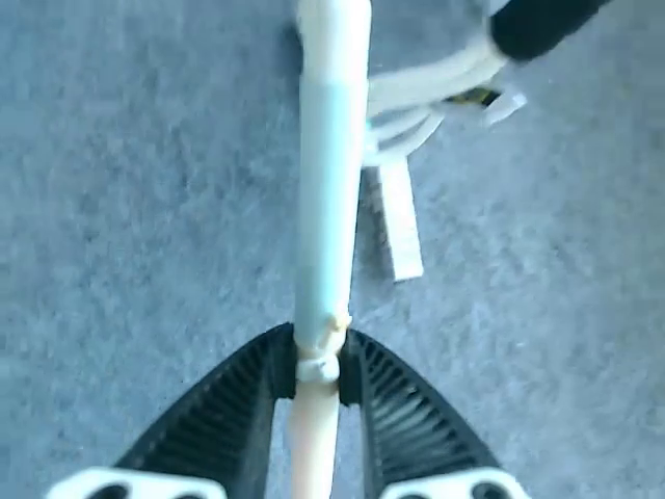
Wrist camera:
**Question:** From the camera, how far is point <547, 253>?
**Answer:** 10.5 in

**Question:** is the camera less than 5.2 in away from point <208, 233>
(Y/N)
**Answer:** N

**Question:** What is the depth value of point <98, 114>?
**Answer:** 8.1 in

